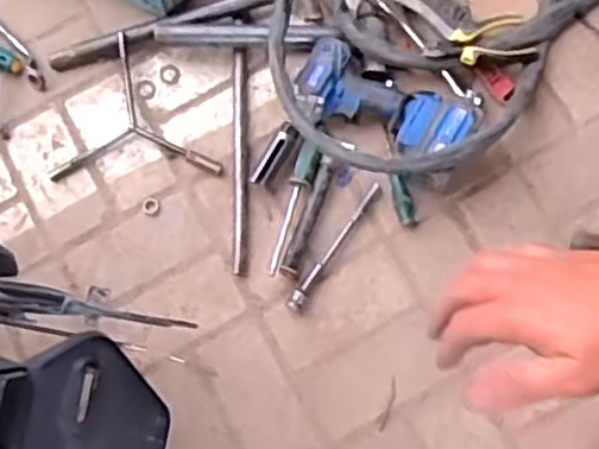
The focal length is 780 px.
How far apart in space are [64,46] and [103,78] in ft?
0.245

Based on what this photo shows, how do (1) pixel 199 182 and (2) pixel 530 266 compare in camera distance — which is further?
(1) pixel 199 182

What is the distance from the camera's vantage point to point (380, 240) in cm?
104.3

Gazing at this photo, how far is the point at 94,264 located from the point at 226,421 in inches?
10.70

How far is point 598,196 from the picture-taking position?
1054mm

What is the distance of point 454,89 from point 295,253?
12.41 inches

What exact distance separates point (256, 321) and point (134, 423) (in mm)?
567

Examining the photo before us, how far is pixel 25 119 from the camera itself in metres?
1.074

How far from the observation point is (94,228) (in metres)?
1.036

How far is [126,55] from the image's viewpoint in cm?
108.3

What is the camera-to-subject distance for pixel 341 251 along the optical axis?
1.039 meters

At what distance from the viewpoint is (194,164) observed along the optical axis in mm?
1060

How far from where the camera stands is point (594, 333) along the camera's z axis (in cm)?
39.0

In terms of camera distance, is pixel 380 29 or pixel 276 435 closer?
pixel 276 435

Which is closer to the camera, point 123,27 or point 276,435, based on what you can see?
point 276,435

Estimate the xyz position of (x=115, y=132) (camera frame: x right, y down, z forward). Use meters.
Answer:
(-0.253, -0.127, 1.060)

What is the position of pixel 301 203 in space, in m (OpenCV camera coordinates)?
(0.002, -0.028, 1.046)

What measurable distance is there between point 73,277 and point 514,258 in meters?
0.706

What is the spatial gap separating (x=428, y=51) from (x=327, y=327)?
38.8 centimetres

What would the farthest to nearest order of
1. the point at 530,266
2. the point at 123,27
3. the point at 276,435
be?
the point at 123,27, the point at 276,435, the point at 530,266

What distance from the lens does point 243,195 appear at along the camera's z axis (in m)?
1.066

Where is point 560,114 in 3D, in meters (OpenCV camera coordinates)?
(0.355, -0.150, 1.082)

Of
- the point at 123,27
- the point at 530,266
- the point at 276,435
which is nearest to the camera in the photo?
the point at 530,266
